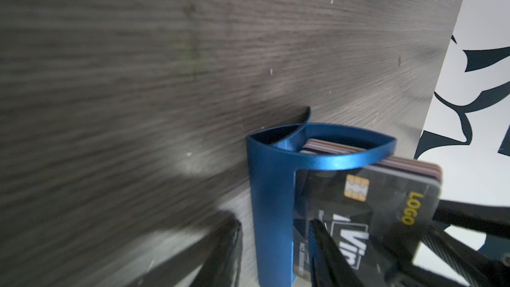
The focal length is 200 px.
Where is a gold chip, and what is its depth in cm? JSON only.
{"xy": [356, 188], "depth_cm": 8.2}
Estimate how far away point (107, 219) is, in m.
0.058
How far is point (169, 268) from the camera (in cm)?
7.7
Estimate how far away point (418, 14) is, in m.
0.205
